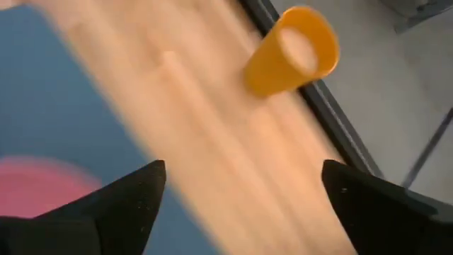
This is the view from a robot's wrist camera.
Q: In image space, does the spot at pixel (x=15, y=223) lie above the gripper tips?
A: No.
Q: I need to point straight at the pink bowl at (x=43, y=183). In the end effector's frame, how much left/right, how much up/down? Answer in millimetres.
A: Left by 137 millimetres / down by 35 millimetres.
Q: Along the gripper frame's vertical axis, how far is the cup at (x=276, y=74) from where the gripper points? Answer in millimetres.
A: Up by 24 millimetres.
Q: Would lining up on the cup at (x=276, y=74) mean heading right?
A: Yes.
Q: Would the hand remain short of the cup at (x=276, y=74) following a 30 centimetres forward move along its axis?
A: No.
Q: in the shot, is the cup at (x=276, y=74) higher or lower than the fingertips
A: Higher.
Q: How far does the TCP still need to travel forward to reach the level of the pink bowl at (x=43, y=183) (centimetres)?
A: About 3.9 centimetres.
